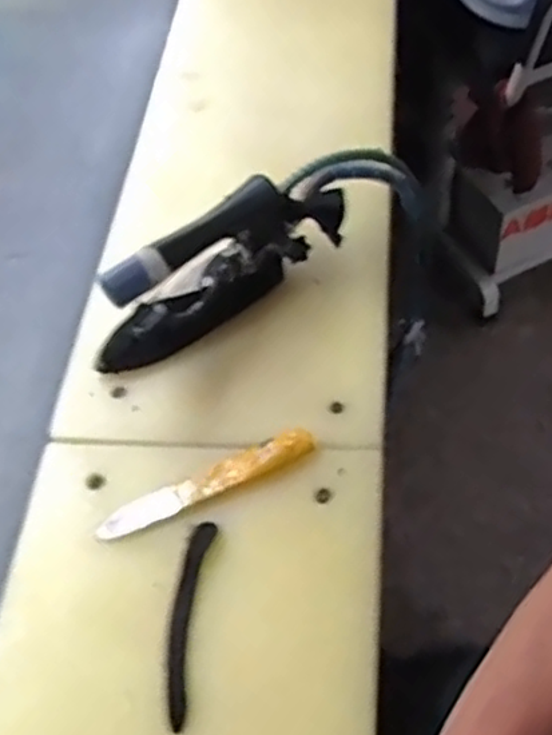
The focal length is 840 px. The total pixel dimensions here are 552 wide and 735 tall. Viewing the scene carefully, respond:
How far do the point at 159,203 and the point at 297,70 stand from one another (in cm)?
22.0

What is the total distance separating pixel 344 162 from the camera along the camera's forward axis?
0.72 m

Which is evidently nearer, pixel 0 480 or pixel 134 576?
pixel 134 576

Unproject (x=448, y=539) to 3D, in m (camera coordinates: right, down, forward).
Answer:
(0.281, 0.276, 1.375)

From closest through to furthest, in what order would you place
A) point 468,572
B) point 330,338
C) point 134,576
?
point 134,576 → point 330,338 → point 468,572

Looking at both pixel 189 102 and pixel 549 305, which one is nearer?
pixel 189 102

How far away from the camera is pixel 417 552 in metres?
1.36

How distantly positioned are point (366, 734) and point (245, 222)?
0.39 metres

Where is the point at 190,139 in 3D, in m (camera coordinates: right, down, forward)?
(-0.090, -0.241, 0.881)

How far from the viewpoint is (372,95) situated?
86.6 centimetres

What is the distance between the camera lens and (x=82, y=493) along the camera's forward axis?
2.191 ft

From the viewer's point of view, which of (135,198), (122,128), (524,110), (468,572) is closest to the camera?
(135,198)

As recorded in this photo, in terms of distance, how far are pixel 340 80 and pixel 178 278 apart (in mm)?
314

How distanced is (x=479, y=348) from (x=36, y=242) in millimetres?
953

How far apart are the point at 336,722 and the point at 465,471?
0.91 metres

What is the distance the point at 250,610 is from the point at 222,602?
22mm

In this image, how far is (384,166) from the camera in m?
0.77

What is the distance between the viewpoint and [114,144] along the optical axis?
0.93 meters

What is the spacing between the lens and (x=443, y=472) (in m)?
1.41

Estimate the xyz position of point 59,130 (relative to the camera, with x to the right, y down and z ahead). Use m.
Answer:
(-0.243, -0.268, 0.949)

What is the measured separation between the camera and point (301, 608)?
1.972ft

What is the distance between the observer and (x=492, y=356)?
5.207 ft

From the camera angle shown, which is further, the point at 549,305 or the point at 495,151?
the point at 549,305
